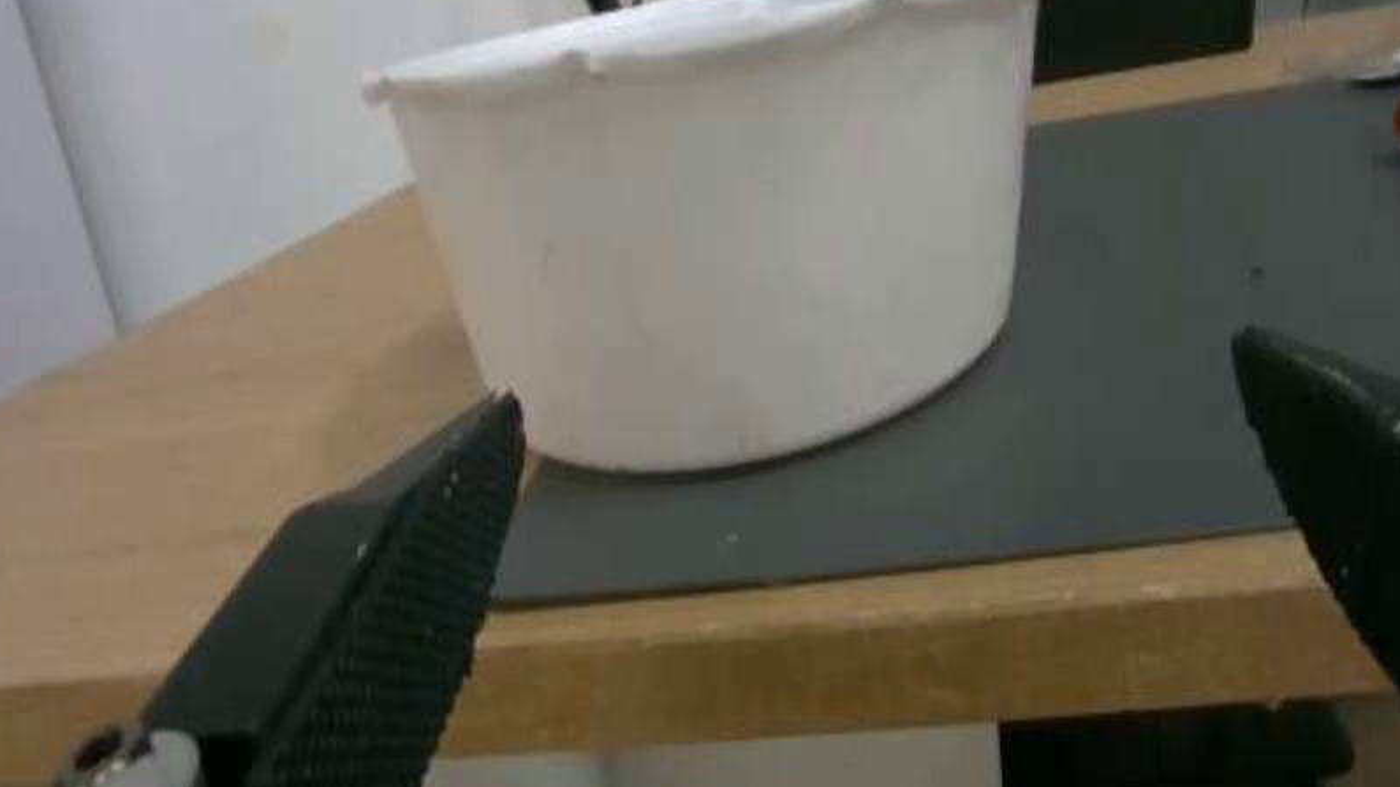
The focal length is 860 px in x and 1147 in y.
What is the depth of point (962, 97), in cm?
22.6
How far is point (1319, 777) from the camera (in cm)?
110.6
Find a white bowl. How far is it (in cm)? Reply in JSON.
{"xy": [722, 213], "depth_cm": 21.7}
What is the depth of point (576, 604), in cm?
20.9
